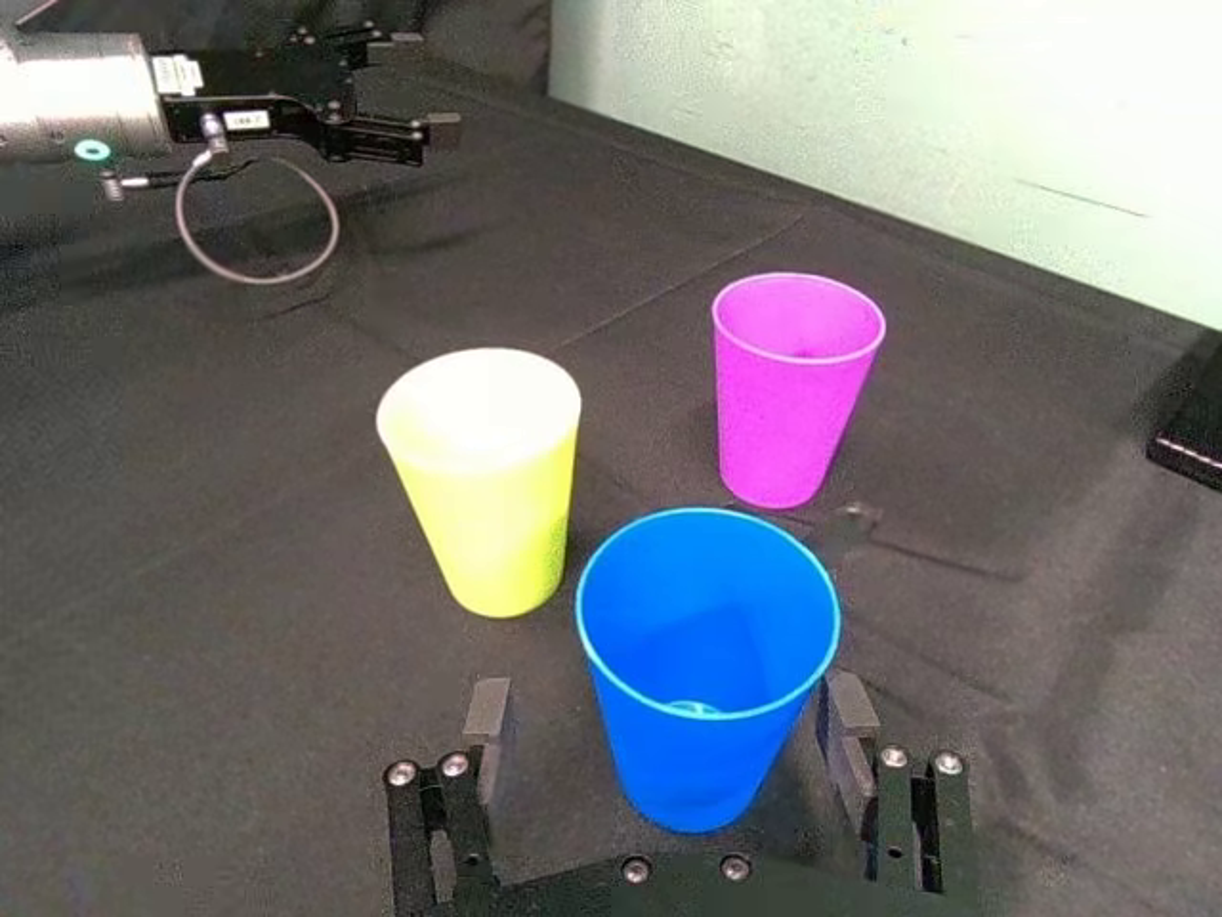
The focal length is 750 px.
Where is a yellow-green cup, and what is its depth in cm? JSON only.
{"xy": [478, 428], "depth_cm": 26.9}
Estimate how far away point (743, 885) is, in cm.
11.6
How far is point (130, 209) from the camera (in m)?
0.540
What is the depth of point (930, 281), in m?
0.466
